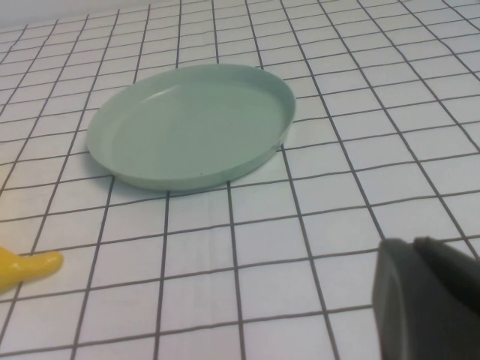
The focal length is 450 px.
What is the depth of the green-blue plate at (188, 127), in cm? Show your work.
Physical size ≈ 18.6 cm
Edges: (86, 144), (295, 113)
Size in pixels = √((295 - 86)² + (144 - 113)²) = 211 px
Depth = focal length × physical size / size in pixels = 450 × 18.6 / 211 = 39.7 cm
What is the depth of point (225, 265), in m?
0.309
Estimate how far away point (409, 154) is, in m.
0.370
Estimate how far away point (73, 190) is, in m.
0.386
